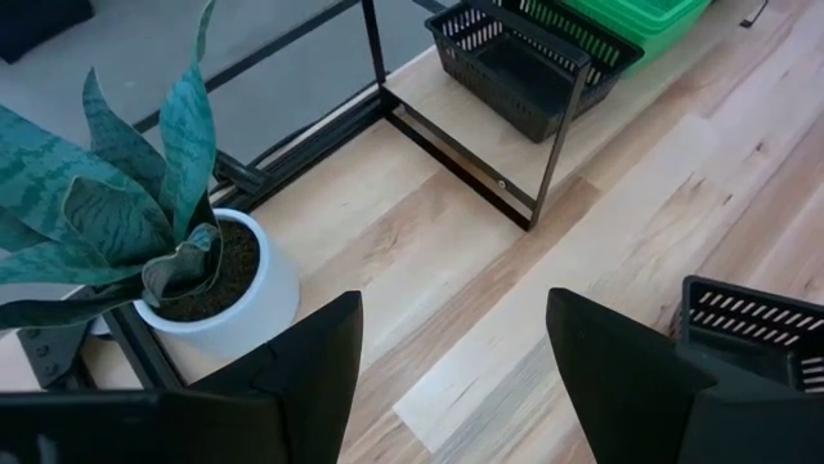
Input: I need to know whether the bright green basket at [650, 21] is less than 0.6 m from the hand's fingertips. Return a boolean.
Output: True
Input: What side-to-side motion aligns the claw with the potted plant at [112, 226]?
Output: Left: 0.161 m
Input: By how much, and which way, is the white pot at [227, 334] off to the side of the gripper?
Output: Left: 0.143 m
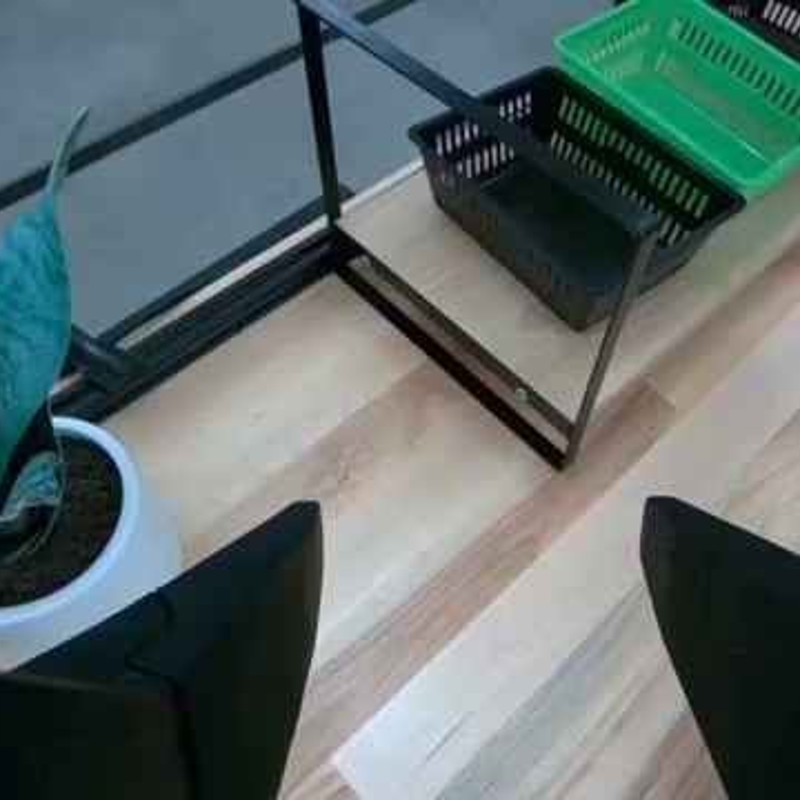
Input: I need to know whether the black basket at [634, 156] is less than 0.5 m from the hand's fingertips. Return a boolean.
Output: True
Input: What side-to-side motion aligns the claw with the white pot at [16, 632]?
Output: Left: 0.172 m
